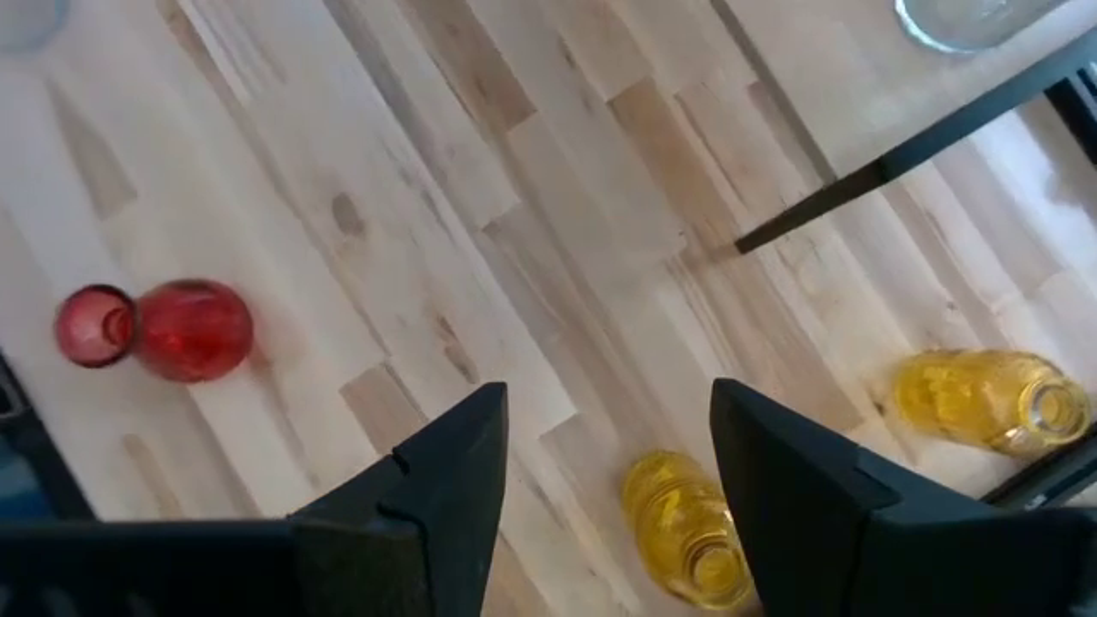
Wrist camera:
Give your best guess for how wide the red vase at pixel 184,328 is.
50 millimetres
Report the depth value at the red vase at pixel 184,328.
326 millimetres
